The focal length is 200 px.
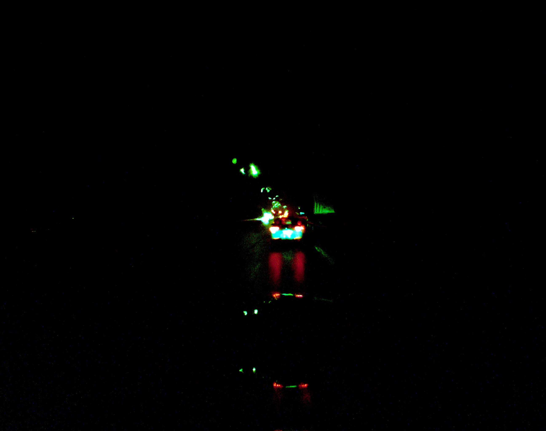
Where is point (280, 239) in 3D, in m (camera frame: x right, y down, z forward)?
(0.18, 1.20, 9.81)

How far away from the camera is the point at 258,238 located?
13.6 metres

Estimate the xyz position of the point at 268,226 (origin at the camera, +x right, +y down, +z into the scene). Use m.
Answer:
(-0.40, 0.58, 10.08)

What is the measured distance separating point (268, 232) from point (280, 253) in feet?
3.84

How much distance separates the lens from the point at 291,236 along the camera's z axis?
9861mm

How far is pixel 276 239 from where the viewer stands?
9869mm

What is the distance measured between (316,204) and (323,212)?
45.6 inches

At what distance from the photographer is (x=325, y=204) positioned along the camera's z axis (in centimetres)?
2129

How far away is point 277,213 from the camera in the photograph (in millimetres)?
61931

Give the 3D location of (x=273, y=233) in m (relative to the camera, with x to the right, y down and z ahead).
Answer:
(-0.17, 0.95, 9.96)

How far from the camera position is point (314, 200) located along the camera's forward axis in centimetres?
2136

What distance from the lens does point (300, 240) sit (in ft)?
32.4

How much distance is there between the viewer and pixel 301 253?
8.25 meters

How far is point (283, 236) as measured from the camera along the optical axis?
9.86 metres
